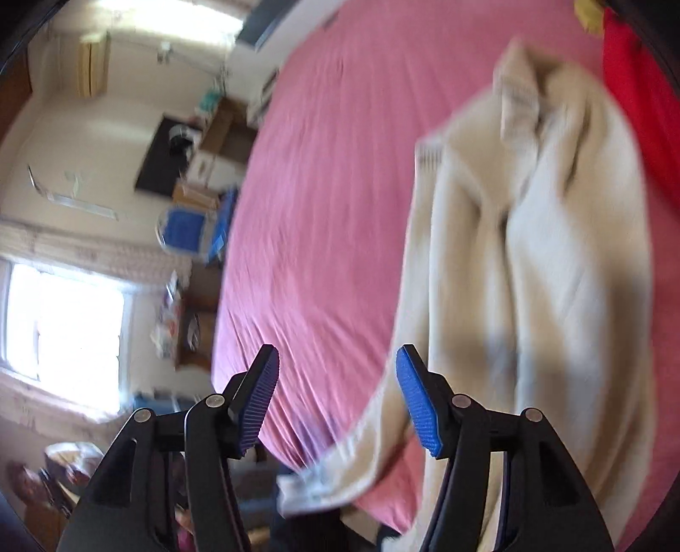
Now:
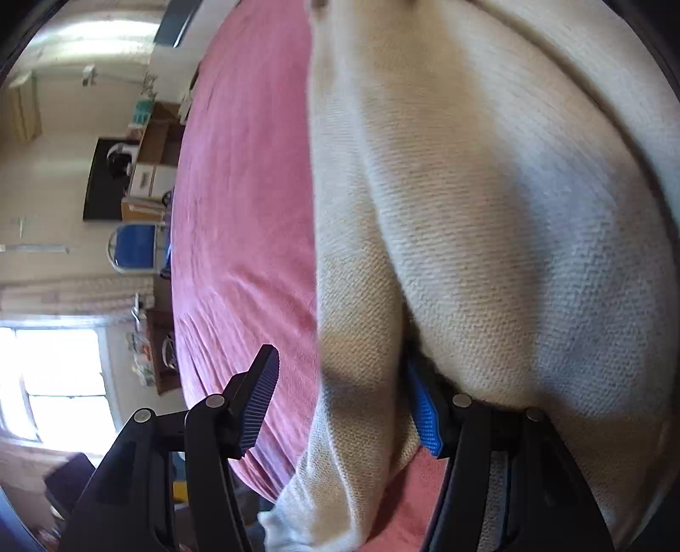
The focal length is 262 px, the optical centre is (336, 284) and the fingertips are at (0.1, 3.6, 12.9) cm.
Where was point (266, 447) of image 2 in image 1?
[313, 427]
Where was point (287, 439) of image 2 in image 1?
[338, 421]
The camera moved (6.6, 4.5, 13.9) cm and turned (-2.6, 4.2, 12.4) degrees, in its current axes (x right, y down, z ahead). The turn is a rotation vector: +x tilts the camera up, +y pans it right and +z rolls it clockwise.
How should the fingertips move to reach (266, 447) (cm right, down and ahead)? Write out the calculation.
Match in image 1: (313, 427)
Lens distortion: too large to triangulate
Depth: about 21.8 cm
Right of the camera: about -7.0 cm
Down from the camera: about 16.3 cm
Offset = (right, down, depth) - fingertips = (-7.0, 16.3, 21.8) - (0.1, 3.6, 12.9) = (-7.1, 12.7, 8.9) cm
Between the fingers? no
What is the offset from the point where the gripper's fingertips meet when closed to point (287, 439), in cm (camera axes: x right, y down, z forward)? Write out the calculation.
Match in image 1: (338, 421)
Lens distortion: too large to triangulate
Depth: about 19.1 cm
Right of the camera: about -4.2 cm
Down from the camera: about 13.1 cm
Offset = (right, down, depth) - fingertips = (-4.2, 13.1, 19.1) - (0.1, 3.6, 12.9) = (-4.3, 9.5, 6.2) cm
Between the fingers? no
